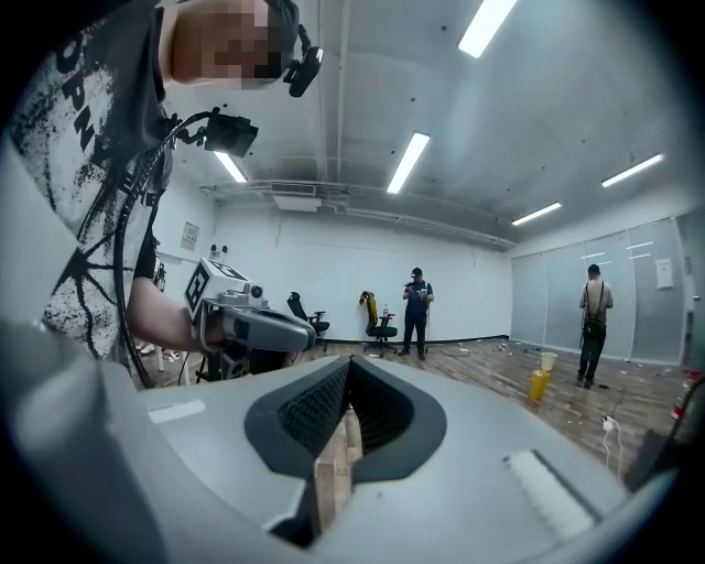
[request] In this image, is the spot at pixel [478, 333] over 300 centimetres away from the camera? Return a boolean.
[reply] True
[request] Can you estimate how far the spot at pixel [307, 299] is from the spot at pixel [357, 223]? A rough figure will do. Write numbers in words.
[reply] Two hundred ten centimetres.
[request] How far back from the lens is the spot at pixel [307, 299]? A rough figure will do. Write numbers in words.
[reply] Three hundred fifty-five centimetres.
[request] If I'm looking through this camera, how far away is the spot at pixel [299, 280]? A rough figure will do. Write numbers in words.
[reply] Three hundred fifty-eight centimetres.
[request] Tell me how far into the scene the spot at pixel [357, 223] sits, measured from the camera. A rough figure will do. Write numbers in words.
[reply] Three hundred eighty-five centimetres.
